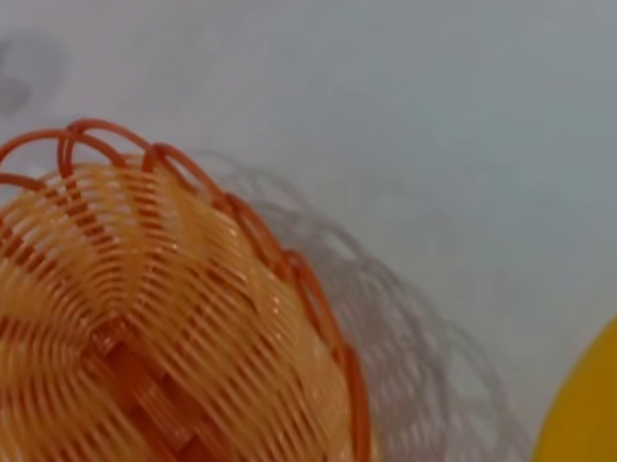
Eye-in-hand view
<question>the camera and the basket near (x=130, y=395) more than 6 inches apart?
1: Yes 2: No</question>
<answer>1</answer>
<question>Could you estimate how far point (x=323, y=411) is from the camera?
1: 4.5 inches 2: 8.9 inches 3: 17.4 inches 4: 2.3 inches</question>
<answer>2</answer>
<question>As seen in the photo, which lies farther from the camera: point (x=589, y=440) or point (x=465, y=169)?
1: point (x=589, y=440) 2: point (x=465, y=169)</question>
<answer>2</answer>
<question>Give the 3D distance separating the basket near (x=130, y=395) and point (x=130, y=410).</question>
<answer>0.2 inches</answer>
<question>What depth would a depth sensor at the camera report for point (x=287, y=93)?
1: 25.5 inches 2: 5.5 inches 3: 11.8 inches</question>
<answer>3</answer>
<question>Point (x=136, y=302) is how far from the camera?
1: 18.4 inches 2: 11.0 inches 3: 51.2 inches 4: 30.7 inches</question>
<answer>2</answer>
